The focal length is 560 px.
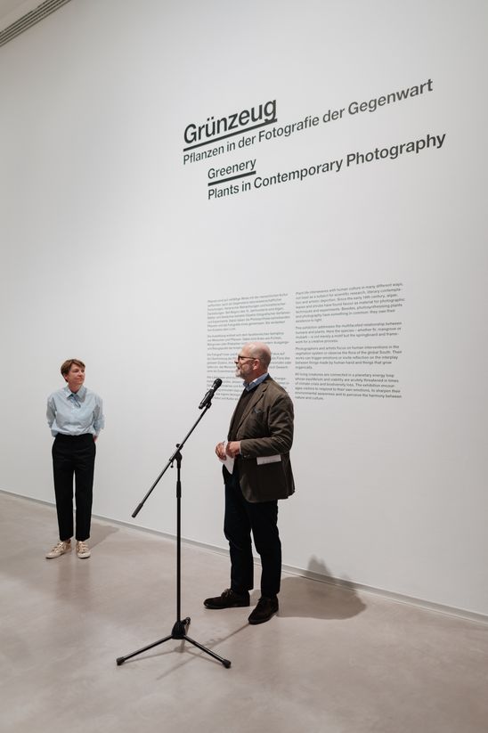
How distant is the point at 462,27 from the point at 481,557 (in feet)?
10.2

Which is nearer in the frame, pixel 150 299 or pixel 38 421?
pixel 150 299

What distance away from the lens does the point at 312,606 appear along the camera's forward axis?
339 cm

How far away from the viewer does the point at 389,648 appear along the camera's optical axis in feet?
9.40

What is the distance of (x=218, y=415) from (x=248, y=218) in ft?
5.14

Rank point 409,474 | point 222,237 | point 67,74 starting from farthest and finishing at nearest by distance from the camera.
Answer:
point 67,74, point 222,237, point 409,474

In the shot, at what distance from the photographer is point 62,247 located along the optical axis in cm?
590

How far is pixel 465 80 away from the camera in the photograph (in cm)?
328

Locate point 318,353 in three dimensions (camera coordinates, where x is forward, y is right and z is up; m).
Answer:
(3.88, 0.52, 0.09)

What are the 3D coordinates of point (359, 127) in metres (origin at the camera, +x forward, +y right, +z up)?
(3.73, 0.77, 1.60)

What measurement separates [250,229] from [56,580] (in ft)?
9.48

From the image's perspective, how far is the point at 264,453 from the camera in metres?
2.98

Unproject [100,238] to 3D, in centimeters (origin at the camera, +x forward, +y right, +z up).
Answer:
(550, -142, 126)

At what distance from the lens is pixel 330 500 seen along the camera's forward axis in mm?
3812

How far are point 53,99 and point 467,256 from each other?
4.96 metres

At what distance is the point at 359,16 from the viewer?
12.2 ft

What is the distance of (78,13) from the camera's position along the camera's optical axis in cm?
585

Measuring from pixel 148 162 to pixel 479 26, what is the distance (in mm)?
2908

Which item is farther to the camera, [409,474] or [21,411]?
[21,411]

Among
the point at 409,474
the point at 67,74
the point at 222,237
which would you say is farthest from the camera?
the point at 67,74

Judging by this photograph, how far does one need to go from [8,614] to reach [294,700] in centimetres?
180

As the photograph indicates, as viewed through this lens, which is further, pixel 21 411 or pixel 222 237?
pixel 21 411

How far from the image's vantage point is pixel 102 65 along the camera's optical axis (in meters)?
5.55
